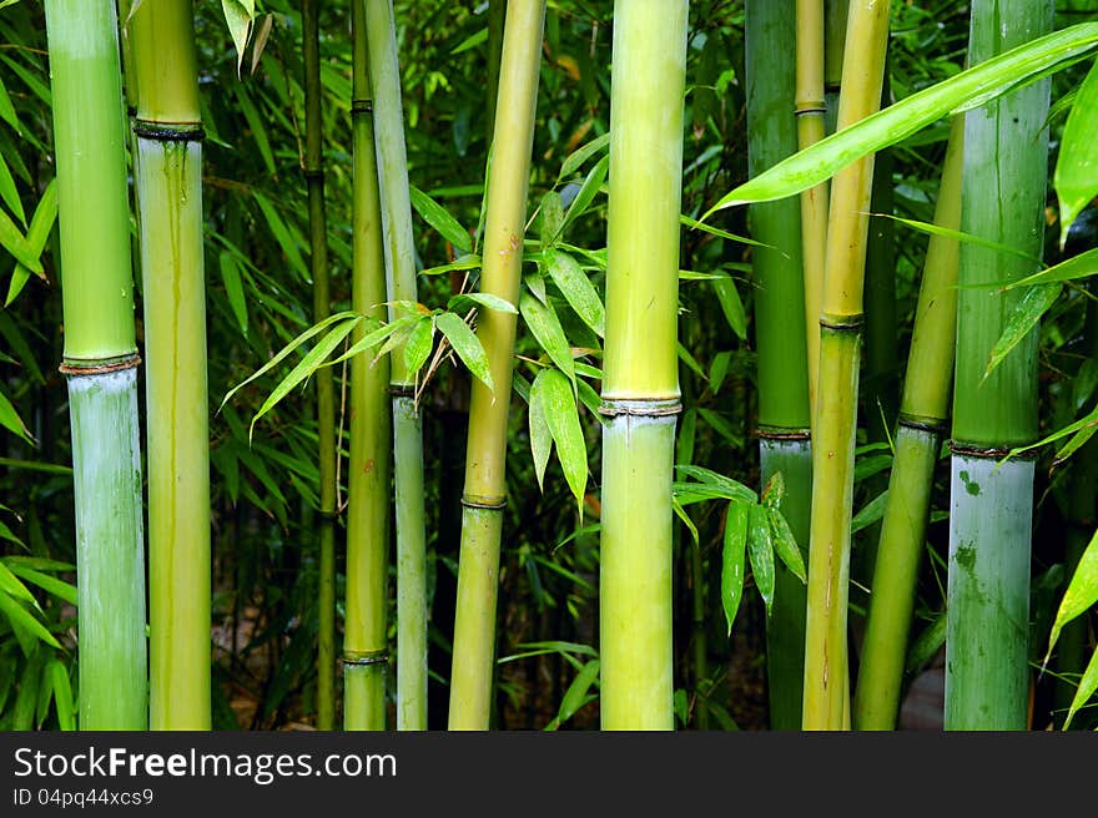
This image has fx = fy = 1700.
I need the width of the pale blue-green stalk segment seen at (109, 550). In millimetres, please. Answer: 48 millimetres.
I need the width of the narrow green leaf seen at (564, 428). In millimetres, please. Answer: 22 millimetres.
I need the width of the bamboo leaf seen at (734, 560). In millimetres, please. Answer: 16 millimetres.
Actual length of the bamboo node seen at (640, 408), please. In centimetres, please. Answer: 5.6 centimetres.
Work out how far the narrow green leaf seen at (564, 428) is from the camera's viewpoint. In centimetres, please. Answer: 122.5 centimetres.
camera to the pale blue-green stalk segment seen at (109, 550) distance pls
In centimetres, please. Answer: 121.9 centimetres.
